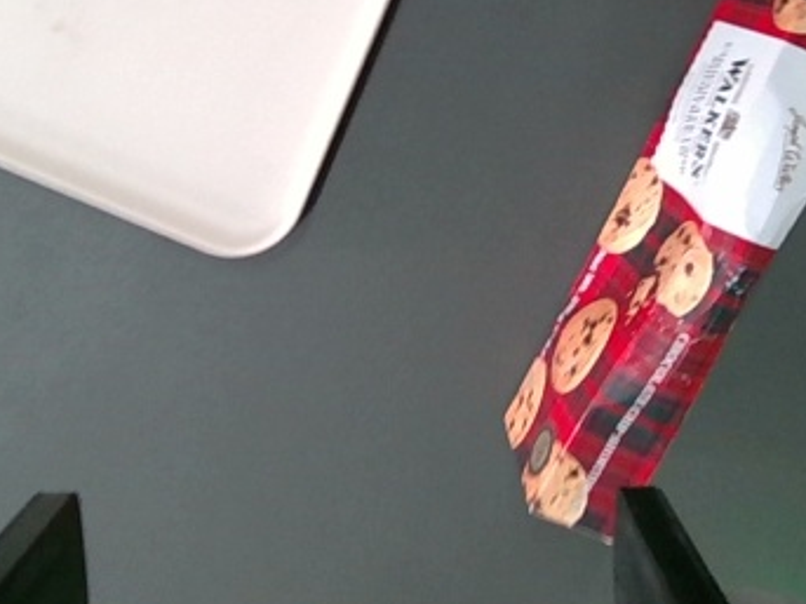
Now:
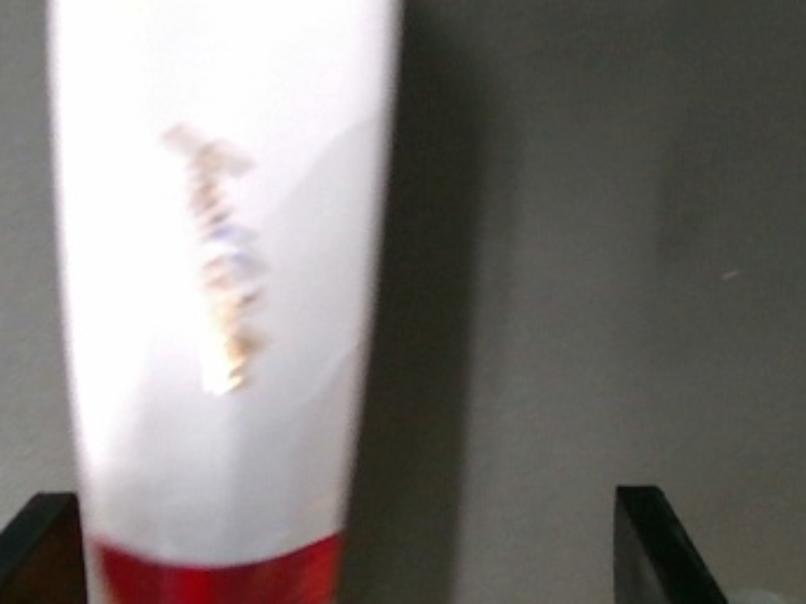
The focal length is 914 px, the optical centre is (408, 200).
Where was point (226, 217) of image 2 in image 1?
[796, 139]
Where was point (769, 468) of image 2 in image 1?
out of view
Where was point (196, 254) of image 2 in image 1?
[784, 146]
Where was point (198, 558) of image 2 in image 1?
[744, 237]
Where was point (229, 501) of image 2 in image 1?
[761, 223]
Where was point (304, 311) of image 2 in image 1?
[804, 175]
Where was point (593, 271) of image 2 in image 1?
out of view
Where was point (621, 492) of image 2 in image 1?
on the gripper
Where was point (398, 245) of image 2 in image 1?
hidden
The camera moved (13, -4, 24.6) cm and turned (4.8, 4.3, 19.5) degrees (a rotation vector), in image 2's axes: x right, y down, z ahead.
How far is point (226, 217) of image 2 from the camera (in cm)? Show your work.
Same point in image 1: (796, 139)
Lens distortion: small
Corrected for the turn = (796, 139) rotated by (-4.8, -4.3, -19.5) degrees = (688, 105)
Parallax in x = 688 − 226 = 462 px
Pixels from centre = 688 − 408 = 280 px
Depth = (focal length × move right − pixels from centre × move ahead) ÷ parallax = (914 × 13 − 280 × 24.6) ÷ 462 = (11882 − 6888) ÷ 462 = 4994 ÷ 462 = 10.8 cm
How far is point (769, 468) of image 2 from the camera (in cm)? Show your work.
Same point in image 1: out of view, so can't triangulate
Estimated depth ≈ 21.2 cm
